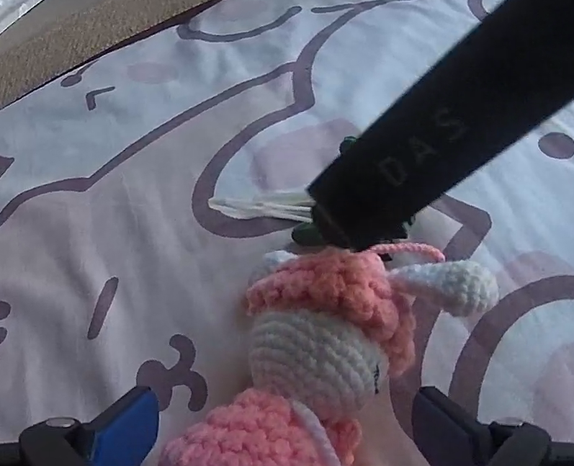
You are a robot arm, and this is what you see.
So how far away from us is the spot at pixel [110, 393] in this picture in cm? Roughly is fine.
20
With the spot at pixel [11, 366] as zero, what's the depth of the spot at pixel [15, 61] in cm? Roughly is fine.
16
Find the depth of the spot at pixel [383, 49]. (in cm) Roughly is fine.
34
